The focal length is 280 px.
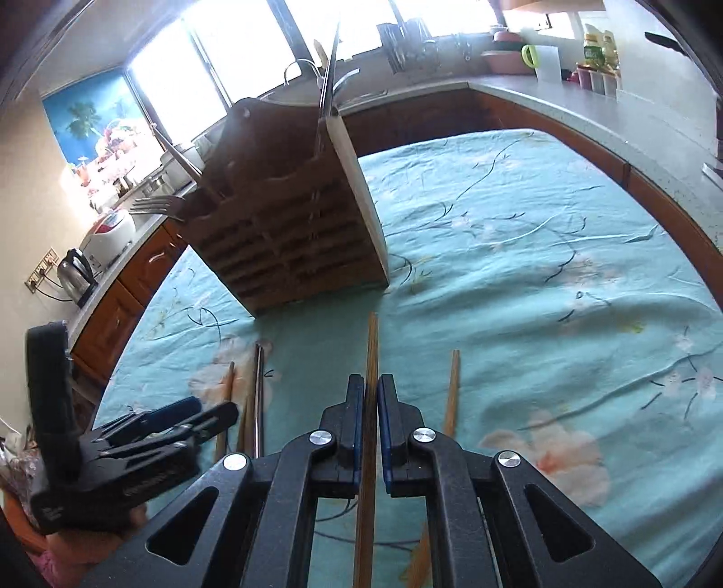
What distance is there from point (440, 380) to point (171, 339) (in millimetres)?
332

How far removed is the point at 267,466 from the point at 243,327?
218mm

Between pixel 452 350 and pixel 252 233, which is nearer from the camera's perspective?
pixel 452 350

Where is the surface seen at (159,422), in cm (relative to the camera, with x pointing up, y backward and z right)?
(-9.0, -16.3, -16.7)

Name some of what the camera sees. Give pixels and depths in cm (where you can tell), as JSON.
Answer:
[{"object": "counter", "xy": [542, 91]}, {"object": "wooden chopstick", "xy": [372, 344], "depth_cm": 14.5}, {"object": "teal flowered cloth", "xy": [542, 253], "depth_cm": 18.9}, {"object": "slotted wooden utensil holder", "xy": [294, 226], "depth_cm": 18.9}, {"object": "kettle", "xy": [75, 267]}]

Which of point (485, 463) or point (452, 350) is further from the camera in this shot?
point (452, 350)

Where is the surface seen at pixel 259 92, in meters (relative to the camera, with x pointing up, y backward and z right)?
(1.517, -1.387, -0.750)

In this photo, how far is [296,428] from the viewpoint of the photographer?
6.62 inches

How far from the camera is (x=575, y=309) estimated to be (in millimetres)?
149

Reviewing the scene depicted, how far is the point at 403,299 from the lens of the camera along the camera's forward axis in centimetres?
21.1

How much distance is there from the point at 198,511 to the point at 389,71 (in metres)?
1.734

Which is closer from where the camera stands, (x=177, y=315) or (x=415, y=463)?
(x=415, y=463)

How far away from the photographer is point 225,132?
0.181 m

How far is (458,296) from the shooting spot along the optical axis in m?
0.195

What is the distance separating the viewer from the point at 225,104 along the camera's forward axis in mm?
1415

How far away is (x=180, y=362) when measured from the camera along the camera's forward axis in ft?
0.855

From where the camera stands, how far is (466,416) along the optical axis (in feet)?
0.456

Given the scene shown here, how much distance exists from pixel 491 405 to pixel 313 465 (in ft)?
0.362
